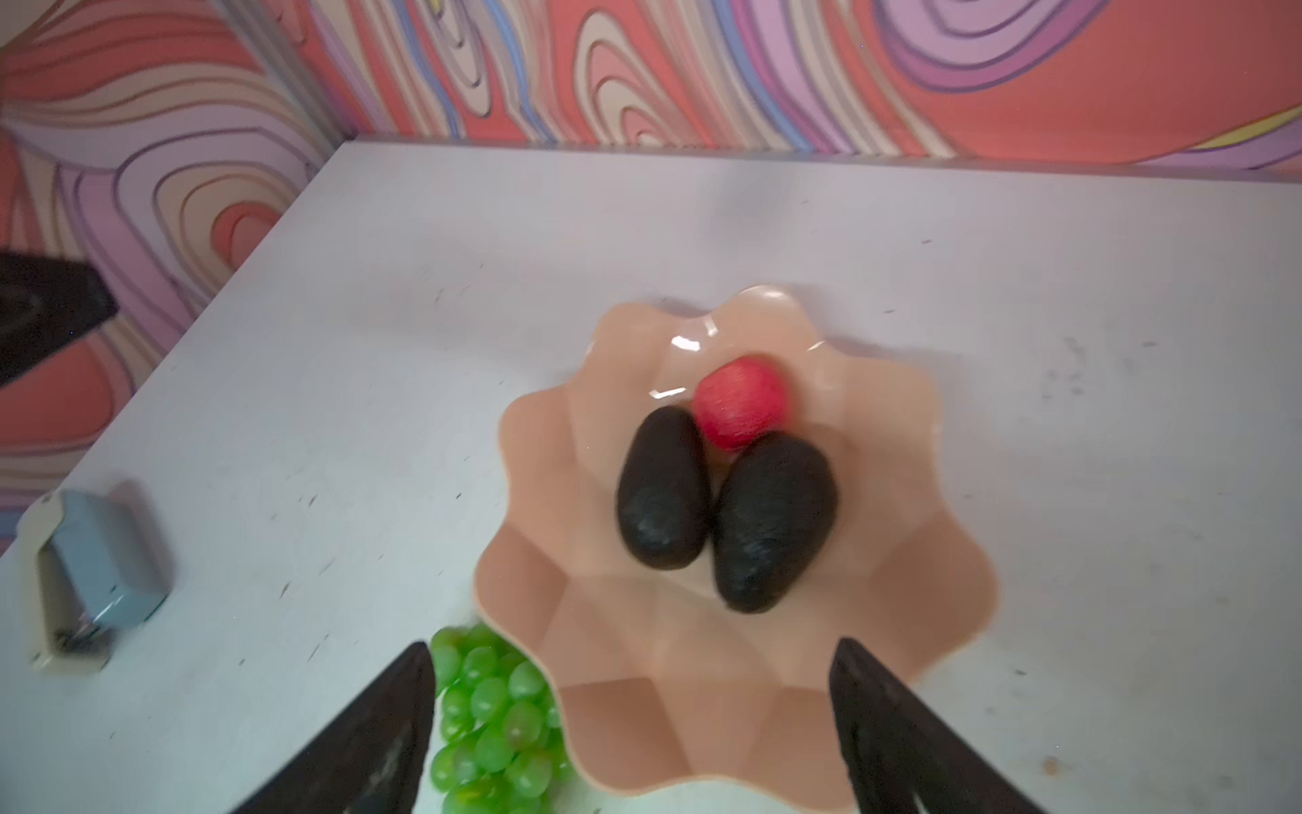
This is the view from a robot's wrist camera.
[request] Picture-wise, does getting the fruit bowl located at (689, 685) to the red fruit located at (743, 399) require moving it down or up?
A) down B) up
[reply] B)
[request] Would a finger opening of 3 inches be wide enough for the red fruit located at (743, 399)?
A) No B) Yes
[reply] B)
